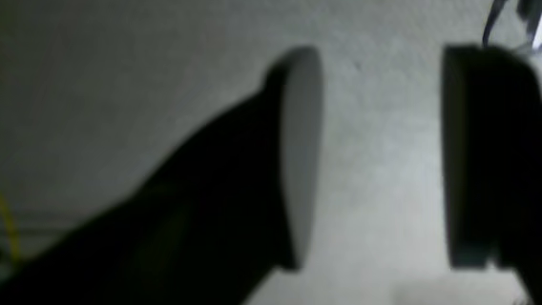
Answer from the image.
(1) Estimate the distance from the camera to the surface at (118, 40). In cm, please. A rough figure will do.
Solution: 87 centimetres
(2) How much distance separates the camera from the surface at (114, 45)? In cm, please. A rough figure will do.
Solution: 88 centimetres
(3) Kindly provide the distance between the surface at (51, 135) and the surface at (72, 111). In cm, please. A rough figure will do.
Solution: 9 centimetres
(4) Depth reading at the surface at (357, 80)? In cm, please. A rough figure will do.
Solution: 82 centimetres
